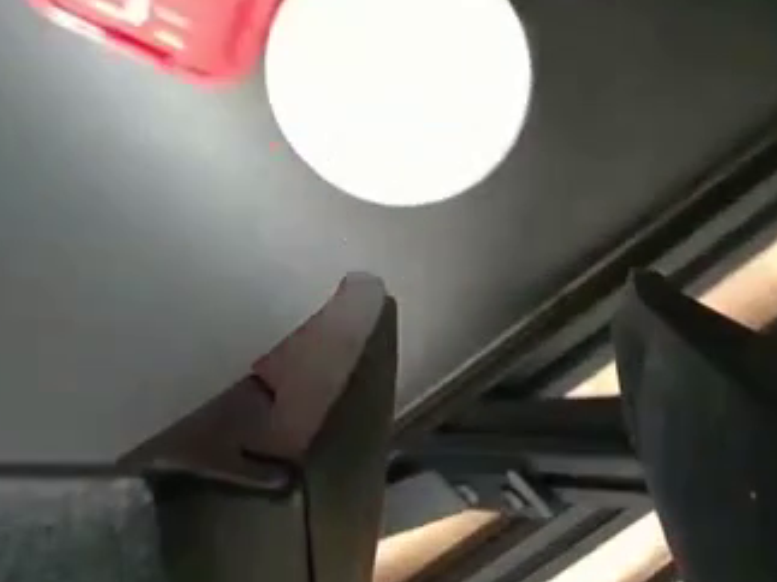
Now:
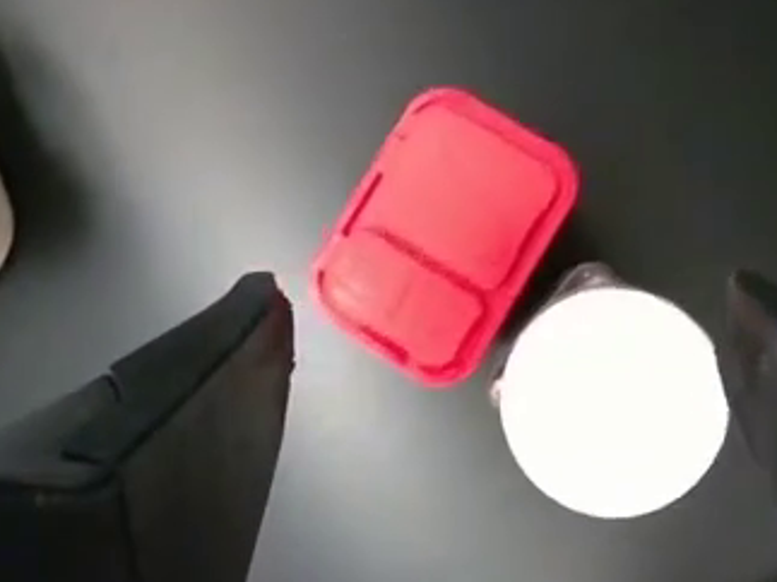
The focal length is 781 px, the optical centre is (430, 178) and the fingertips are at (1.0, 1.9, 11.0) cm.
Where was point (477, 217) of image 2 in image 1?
out of view
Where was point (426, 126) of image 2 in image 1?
out of view
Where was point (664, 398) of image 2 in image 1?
[449, 63]
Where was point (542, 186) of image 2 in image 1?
out of view
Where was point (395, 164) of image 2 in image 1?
out of view
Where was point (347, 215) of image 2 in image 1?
out of view
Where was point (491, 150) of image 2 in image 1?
out of view
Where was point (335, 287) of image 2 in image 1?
out of view
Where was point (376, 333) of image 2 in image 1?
[127, 32]
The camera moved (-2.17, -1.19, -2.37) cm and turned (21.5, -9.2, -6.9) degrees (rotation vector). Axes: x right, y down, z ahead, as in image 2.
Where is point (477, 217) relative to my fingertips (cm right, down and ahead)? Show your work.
Match in image 1: out of view, so can't triangulate
Depth by eye ≈ 18.8 cm
Right of the camera = (x - centre x) × depth / focal length = (477 - 430) × 18.8 / 781 = 1.1 cm
Down from the camera = (y - centre y) × depth / focal length = (217 - 178) × 18.8 / 781 = 0.9 cm
From the fingertips = (right, down, depth) - fingertips = (1.1, 0.9, 18.8) - (1.0, 1.9, 11.0) = (0.1, -1.0, 7.8) cm
Between the fingers? no
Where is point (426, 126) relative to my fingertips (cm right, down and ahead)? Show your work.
Match in image 1: out of view, so can't triangulate
Depth by eye ≈ 19.6 cm
Right of the camera = (x - centre x) × depth / focal length = (426 - 430) × 19.6 / 781 = -0.1 cm
Down from the camera = (y - centre y) × depth / focal length = (126 - 178) × 19.6 / 781 = -1.3 cm
From the fingertips = (right, down, depth) - fingertips = (-0.1, -1.3, 19.6) - (1.0, 1.9, 11.0) = (-1.1, -3.2, 8.6) cm
Between the fingers? no
